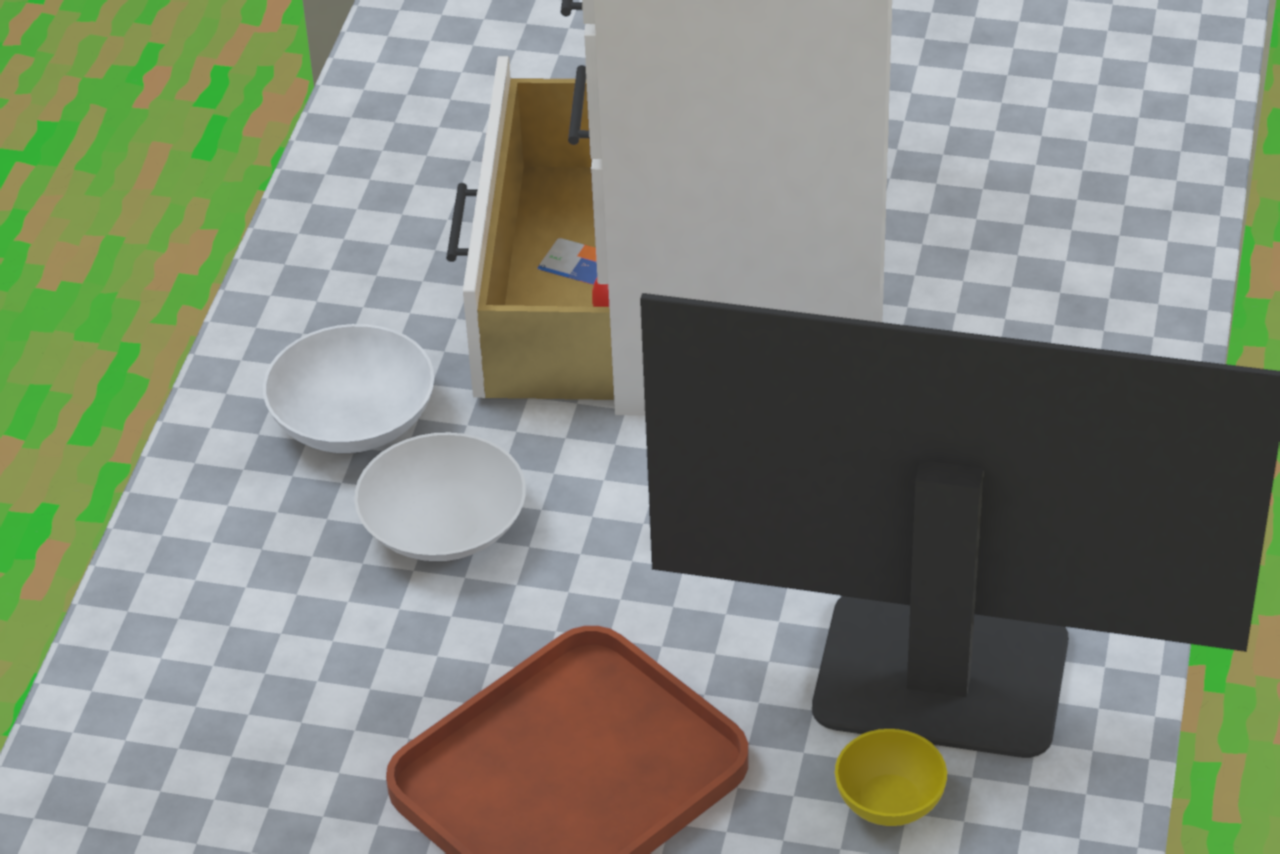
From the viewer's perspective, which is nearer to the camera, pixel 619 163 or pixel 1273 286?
pixel 619 163

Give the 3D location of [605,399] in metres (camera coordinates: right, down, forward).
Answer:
(-0.035, -0.028, 3.114)

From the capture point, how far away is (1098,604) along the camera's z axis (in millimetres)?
2731

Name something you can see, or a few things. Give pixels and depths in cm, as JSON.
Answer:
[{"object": "bowl", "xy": [890, 776], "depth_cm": 275.8}, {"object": "monitor", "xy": [955, 501], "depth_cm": 264.3}]

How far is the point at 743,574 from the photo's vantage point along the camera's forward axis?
2.804 meters

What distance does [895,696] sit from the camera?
281.8cm

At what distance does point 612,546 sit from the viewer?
2978mm

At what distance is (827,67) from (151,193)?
2.227 metres

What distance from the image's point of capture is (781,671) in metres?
2.857

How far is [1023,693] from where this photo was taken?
281.5 cm

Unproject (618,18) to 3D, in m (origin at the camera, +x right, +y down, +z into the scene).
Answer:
(-0.019, -0.365, 2.765)

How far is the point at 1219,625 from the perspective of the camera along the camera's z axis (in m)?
2.716

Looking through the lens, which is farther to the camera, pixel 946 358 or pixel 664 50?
pixel 664 50

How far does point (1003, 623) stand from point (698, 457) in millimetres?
366

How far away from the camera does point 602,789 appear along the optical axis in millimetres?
2759

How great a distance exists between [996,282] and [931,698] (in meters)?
0.588

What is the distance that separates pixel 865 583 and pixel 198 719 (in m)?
0.624

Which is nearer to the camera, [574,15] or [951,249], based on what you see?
[951,249]
